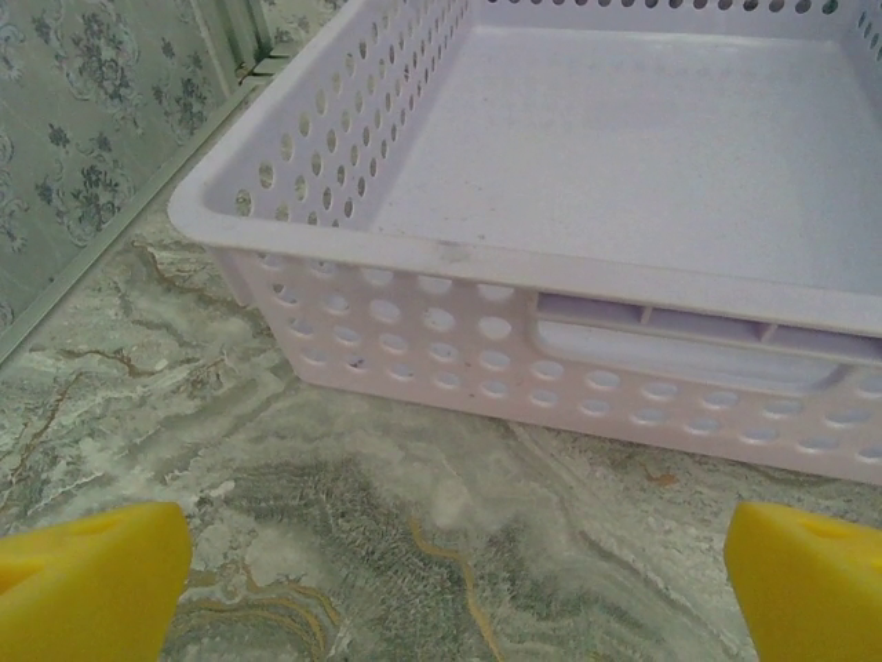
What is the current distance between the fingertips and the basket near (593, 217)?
Around 0.185 metres.
